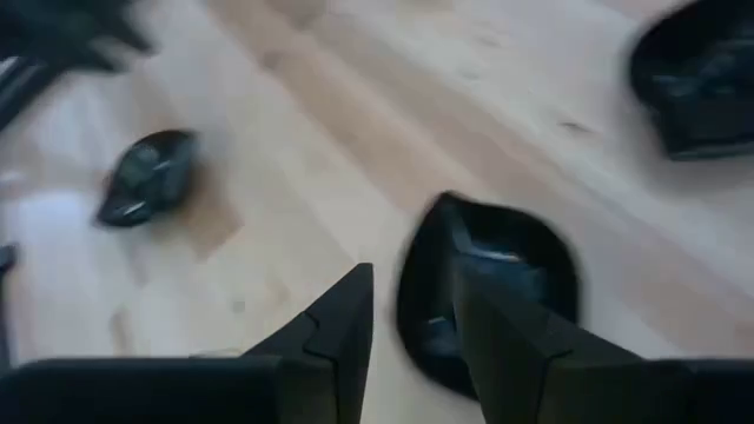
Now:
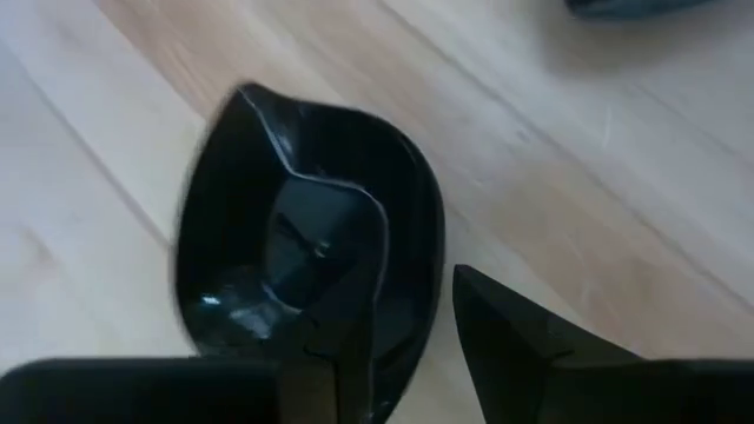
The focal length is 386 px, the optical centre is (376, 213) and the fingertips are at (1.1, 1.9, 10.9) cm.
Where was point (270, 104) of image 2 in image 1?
[453, 205]
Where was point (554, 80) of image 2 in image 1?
[654, 197]
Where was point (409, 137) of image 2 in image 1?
[553, 232]
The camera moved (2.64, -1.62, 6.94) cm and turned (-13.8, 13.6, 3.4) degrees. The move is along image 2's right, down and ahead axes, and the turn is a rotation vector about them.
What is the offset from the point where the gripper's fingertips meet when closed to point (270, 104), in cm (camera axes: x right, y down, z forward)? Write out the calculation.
Same point in image 1: (453, 205)
Lens distortion: small
With the camera's turn undone = (453, 205) rotated by (13.8, -13.6, -3.4) degrees = (358, 108)
Shift in x = 358 − 270 = 88 px
Pixels from centre = 358 − 376 = -18 px
Depth = (focal length × move right − pixels from centre × move ahead) ÷ shift = (386 × 2.64 − (-18) × 6.94) ÷ 88 = (1019.04 − (-124.92)) ÷ 88 = 1143.96 ÷ 88 = 13.0 cm
Right of the camera = (x − centre x) × depth ÷ focal length = (270 − 376) × 13.0 ÷ 386 = -3.6 cm
Down from the camera = (y − centre y) × depth ÷ focal length = (104 − 213) × 13.0 ÷ 386 = -3.7 cm
Offset = (right, down, depth) − fingertips = (-3.6, -3.7, 13.0) − (1.1, 1.9, 10.9) = (-4.7, -5.6, 2.1) cm
Between the fingers? no
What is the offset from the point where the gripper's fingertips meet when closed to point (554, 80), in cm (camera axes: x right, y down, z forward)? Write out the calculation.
Same point in image 1: (654, 197)
Lens distortion: small, but the shift is too small to rely on once the turn is undone
Depth by eye ≈ 12.9 cm
Right of the camera = (x − centre x) × depth ÷ focal length = (554 − 376) × 12.9 ÷ 386 = 5.9 cm
Down from the camera = (y − centre y) × depth ÷ focal length = (80 − 213) × 12.9 ÷ 386 = -4.4 cm
Offset = (right, down, depth) − fingertips = (5.9, -4.4, 12.9) − (1.1, 1.9, 10.9) = (4.8, -6.3, 2.0) cm
Between the fingers? no
